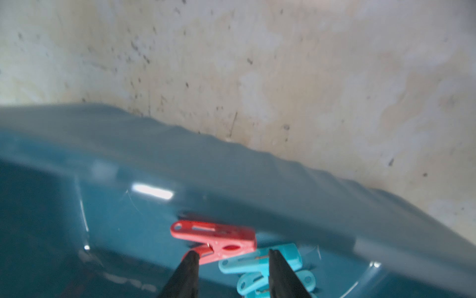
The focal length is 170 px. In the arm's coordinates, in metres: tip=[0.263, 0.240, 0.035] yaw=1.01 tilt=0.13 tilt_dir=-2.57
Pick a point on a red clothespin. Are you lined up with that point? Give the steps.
Red clothespin: pixel (228, 241)
Going straight down, the gripper lands at: (237, 238)
Offset right in the picture ≈ -0.005 m
Offset up in the picture ≈ -0.003 m
Picture right, in the arm's axes = (cos(yaw), sin(yaw)) = (cos(1.01), sin(1.01)) = (0.532, 0.847)
Picture up, in the arm's axes = (-sin(yaw), cos(yaw)) = (-0.847, 0.532)
Move = offset right × picture right + offset up × picture up = -0.005 × (0.532, 0.847) + (-0.003) × (-0.847, 0.532) = (0.000, -0.006) m
New position = tip + move = (0.263, 0.240) + (0.000, -0.006) = (0.263, 0.234) m
Distance to move = √(0.000² + (-0.006)²) = 0.006 m
Lined up (within 0.02 m)? 0.006 < 0.02, so yes
